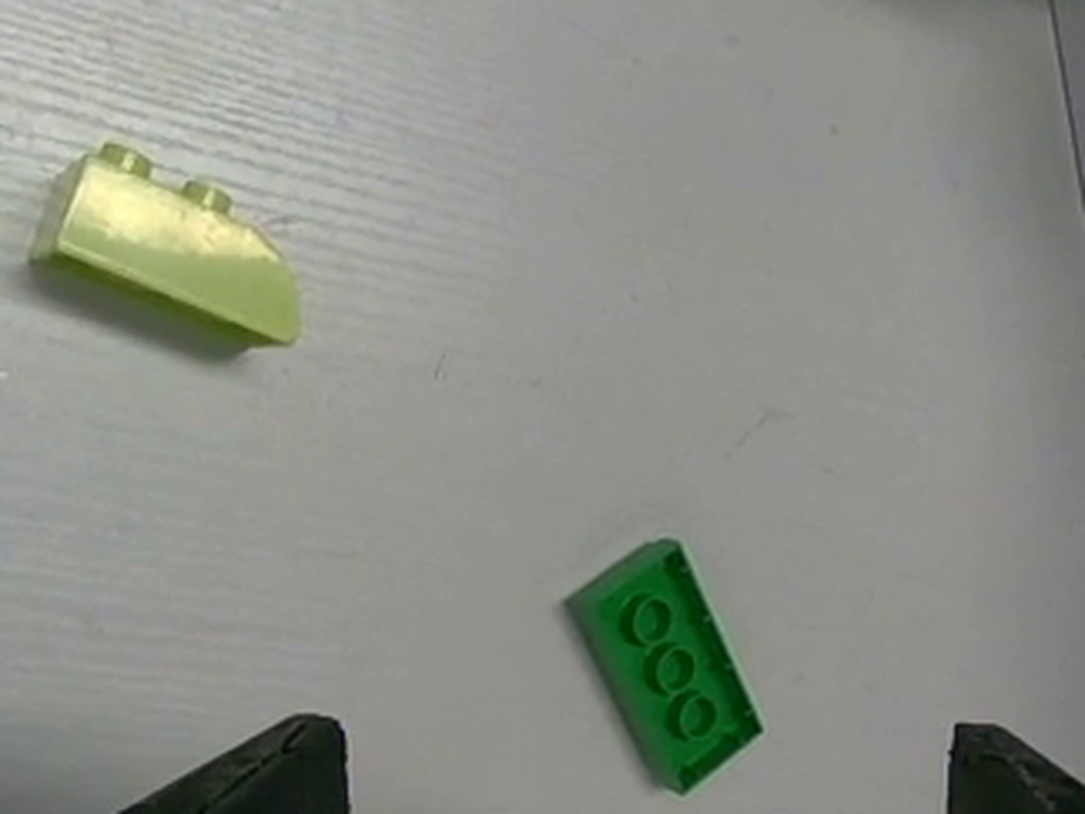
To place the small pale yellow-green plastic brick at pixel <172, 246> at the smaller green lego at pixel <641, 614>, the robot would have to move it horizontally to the right in the image.
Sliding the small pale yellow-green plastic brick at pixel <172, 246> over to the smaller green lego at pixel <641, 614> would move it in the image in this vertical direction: down.
